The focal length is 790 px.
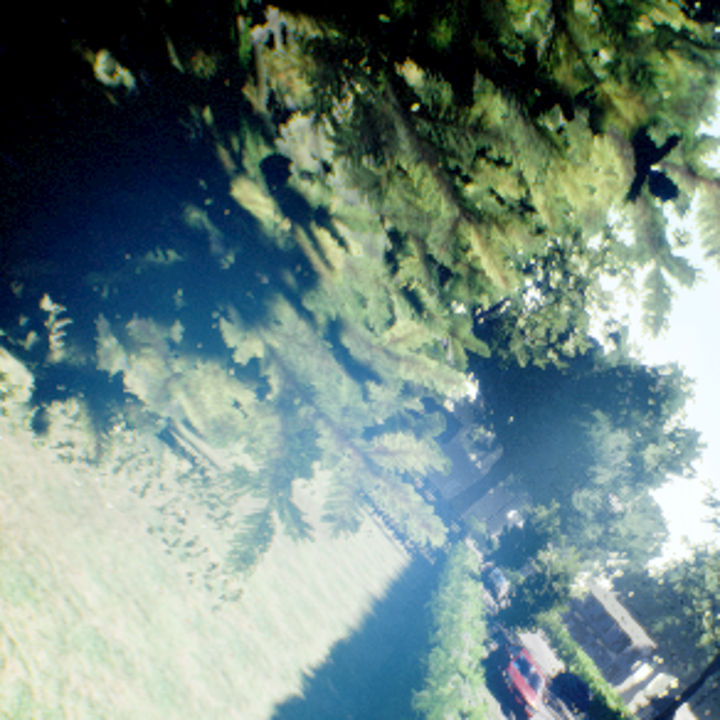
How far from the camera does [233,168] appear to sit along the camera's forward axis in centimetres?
547

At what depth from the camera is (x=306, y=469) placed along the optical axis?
7868 millimetres

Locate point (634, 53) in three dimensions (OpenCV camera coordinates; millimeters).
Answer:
(1701, -1846, 4953)

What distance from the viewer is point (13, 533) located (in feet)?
27.4

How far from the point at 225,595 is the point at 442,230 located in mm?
7589

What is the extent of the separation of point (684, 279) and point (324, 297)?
250cm

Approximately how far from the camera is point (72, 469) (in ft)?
35.4

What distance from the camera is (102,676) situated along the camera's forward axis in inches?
297

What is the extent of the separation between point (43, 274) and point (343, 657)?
10.4 m

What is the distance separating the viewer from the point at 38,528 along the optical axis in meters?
8.83

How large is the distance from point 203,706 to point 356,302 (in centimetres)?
534

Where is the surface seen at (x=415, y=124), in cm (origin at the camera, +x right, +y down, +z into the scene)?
(43, -156, 578)

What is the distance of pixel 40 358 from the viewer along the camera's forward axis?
12.9 metres

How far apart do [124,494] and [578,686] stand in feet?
143

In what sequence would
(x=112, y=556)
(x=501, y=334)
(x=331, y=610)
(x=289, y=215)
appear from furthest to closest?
1. (x=501, y=334)
2. (x=331, y=610)
3. (x=112, y=556)
4. (x=289, y=215)

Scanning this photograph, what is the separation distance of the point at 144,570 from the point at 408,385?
453cm

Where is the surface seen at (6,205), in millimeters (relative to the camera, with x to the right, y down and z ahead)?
(-2452, -1023, 6613)

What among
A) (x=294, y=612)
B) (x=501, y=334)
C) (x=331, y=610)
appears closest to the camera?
(x=294, y=612)

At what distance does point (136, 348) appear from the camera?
559 cm

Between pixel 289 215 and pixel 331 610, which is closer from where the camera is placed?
pixel 289 215

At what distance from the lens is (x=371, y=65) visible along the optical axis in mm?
5740

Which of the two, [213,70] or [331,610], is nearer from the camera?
[213,70]

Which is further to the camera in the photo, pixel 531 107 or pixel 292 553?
pixel 292 553
